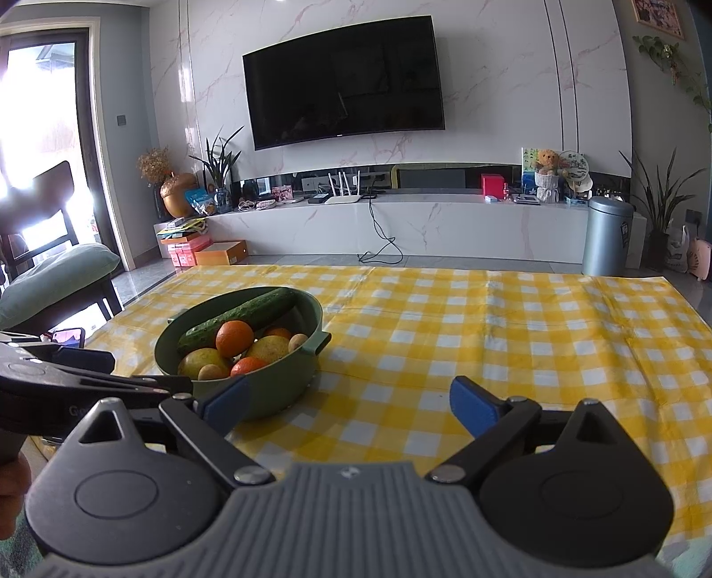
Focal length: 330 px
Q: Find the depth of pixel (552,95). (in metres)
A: 1.36 m
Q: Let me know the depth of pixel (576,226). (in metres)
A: 1.45 m
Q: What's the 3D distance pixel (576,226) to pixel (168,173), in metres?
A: 2.84 m
